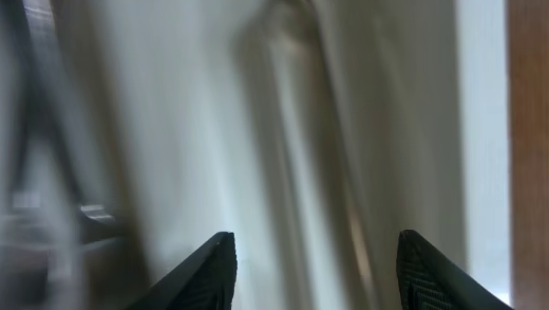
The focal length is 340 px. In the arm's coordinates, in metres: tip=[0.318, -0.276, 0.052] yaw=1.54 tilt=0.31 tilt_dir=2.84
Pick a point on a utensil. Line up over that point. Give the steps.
Utensil: at (308, 127)
Spot straight below the gripper: (305, 180)
Error right in the image ≈ 0.001 m
Error up in the image ≈ 0.024 m
Image right, in the arm's axes = (cos(yaw), sin(yaw)) = (cos(1.54), sin(1.54)) = (0.031, 1.000)
Image up, in the arm's axes = (-sin(yaw), cos(yaw)) = (-1.000, 0.031)
Move = error right × image right + error up × image up = 0.001 × (0.031, 1.000) + 0.024 × (-1.000, 0.031) = (-0.024, 0.002) m
Goal = tip + move = (0.318, -0.276) + (-0.024, 0.002) = (0.294, -0.274) m
Length of the move = √((-0.024)² + 0.002²) = 0.024 m
Already lined up (within 0.02 m)? 0.024 ≥ 0.02, so no
